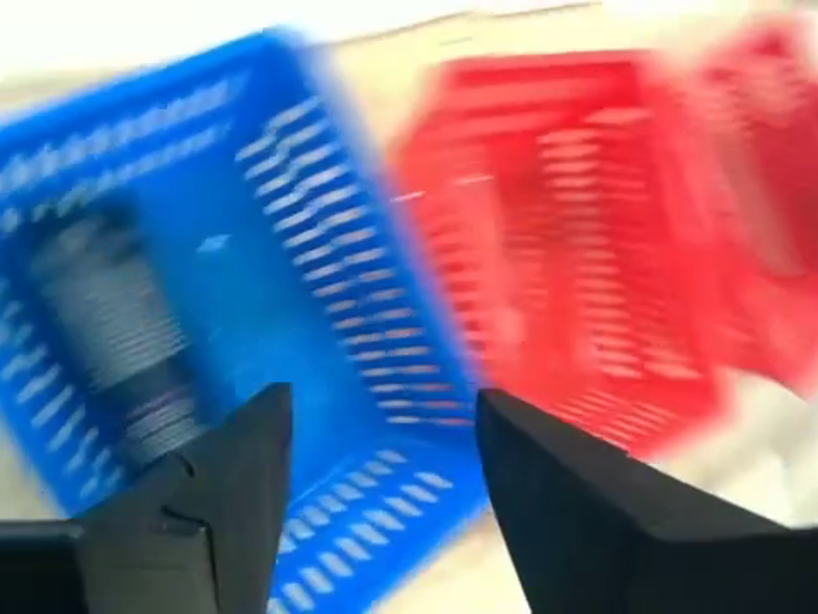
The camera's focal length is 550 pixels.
[request] How much reach is still needed along the approach axis to get level with the red basket at pixel (556, 205) in mm? Just the number.
[reply] 171
[request] Would the blue basket at pixel (212, 142) remain out ahead of the end effector after it moves 80 mm forward? Yes or no?
[reply] Yes.
[request] lateral/vertical alignment correction for the red basket at pixel (556, 205)
Answer in mm. Just the number. Use signs: + is right and down.
[reply] [96, -13]
[request] If the end effector should aim straight at the blue basket at pixel (212, 142), what in-plane move is needed in mm? Just the number. Use signs: + is right and down.
[reply] [-53, -46]
